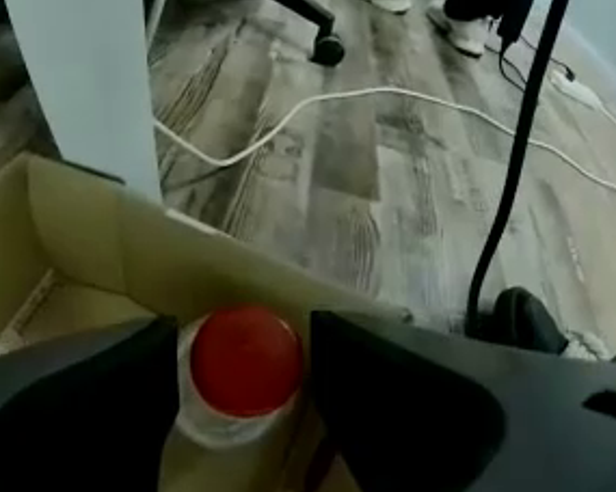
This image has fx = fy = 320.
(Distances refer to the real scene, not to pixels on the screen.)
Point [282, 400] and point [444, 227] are 43.5cm apart.
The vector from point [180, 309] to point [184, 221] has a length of 10.4cm.
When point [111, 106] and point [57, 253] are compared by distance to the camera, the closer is point [111, 106].
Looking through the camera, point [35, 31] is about 9.3cm away.
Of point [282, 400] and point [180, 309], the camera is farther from point [180, 309].
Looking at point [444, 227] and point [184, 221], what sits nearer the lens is point [184, 221].
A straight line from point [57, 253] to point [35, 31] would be 20.1cm long.
